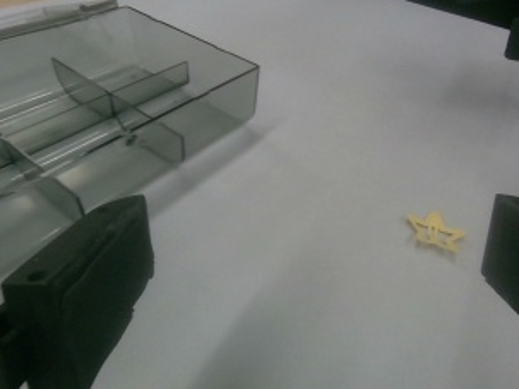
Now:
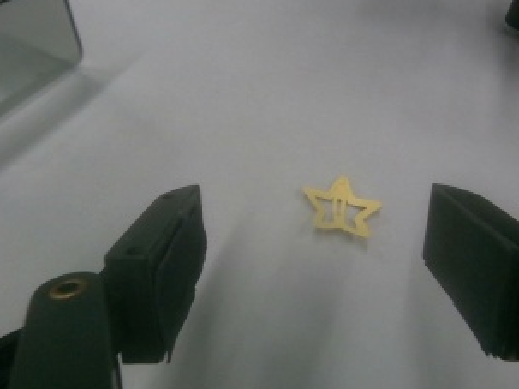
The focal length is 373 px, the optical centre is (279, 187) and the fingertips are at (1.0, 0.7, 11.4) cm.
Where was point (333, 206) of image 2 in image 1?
[428, 230]
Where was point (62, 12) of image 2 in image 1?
[252, 90]
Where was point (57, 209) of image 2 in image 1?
[239, 209]
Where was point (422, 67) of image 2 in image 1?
[494, 143]
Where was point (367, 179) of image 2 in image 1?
[454, 215]
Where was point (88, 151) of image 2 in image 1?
[255, 176]
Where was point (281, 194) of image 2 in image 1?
[390, 218]
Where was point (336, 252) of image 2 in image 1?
[431, 261]
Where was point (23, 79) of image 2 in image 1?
[214, 130]
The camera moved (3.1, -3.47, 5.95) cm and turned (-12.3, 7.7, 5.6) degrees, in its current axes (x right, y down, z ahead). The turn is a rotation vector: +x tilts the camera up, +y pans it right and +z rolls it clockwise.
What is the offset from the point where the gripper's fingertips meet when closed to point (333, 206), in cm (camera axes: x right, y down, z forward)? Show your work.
Same point in image 1: (428, 230)
Lens distortion: small
With the camera's turn undone = (428, 230) rotated by (12.3, -7.7, -5.6) degrees = (372, 138)
Disparity in y = 138 - 206 = -68 px
Pixels from centre = 138 - 187 = -49 px
Depth = (focal length · move down - pixels from centre · move ahead) / disparity = (373 · (-3.47) - (-49) · 5.95) / (-68) = (-1294.31 - (-291.55)) / (-68) = -1002.76 / (-68) = 14.7 cm
Right of the camera = (x - centre x) · depth / focal length = (333 - 279) · 14.7 / 373 = 2.1 cm
Down from the camera = (y - centre y) · depth / focal length = (206 - 187) · 14.7 / 373 = 0.7 cm
Offset = (right, down, depth) - fingertips = (2.1, 0.7, 14.7) - (1.0, 0.7, 11.4) = (1.1, 0.0, 3.3) cm
Between the fingers? no
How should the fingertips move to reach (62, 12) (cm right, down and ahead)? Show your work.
Same point in image 1: (252, 90)
Lens distortion: small
With the camera's turn undone = (252, 90) rotated by (12.3, -7.7, -5.6) degrees = (181, 1)
Disparity in x = 181 - 62 = 119 px
Pixels from centre = 181 - 279 = -98 px
Depth = (focal length · move right - pixels from centre · move ahead) / disparity = (373 · 3.1 - (-98) · 5.95) / 119 = (1156.3 - (-583.1)) / 119 = 1739.4 / 119 = 14.6 cm
Right of the camera = (x - centre x) · depth / focal length = (62 - 279) · 14.6 / 373 = -8.5 cm
Down from the camera = (y - centre y) · depth / focal length = (12 - 187) · 14.6 / 373 = -6.8 cm
Offset = (right, down, depth) - fingertips = (-8.5, -6.8, 14.6) - (1.0, 0.7, 11.4) = (-9.5, -7.5, 3.2) cm
Between the fingers? no
